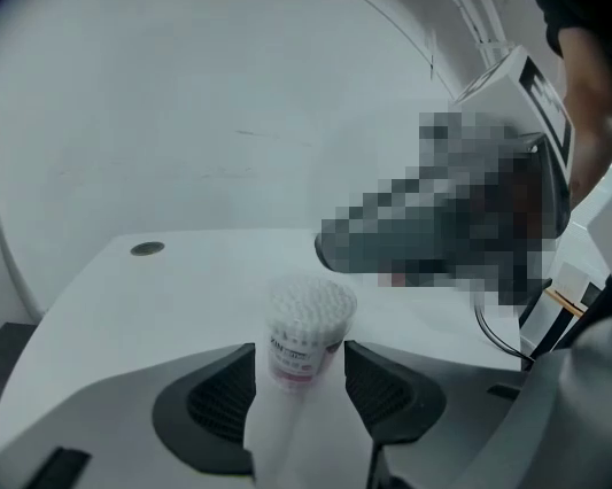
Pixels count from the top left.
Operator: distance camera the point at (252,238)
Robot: 41.2 cm
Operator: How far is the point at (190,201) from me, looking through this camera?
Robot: 53.5 cm
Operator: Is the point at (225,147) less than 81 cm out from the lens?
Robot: Yep
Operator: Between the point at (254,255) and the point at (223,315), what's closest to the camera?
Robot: The point at (223,315)
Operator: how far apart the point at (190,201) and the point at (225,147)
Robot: 22.5 cm
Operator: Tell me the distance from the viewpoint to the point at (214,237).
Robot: 38.0 cm
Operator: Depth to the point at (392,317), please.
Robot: 21.7 cm
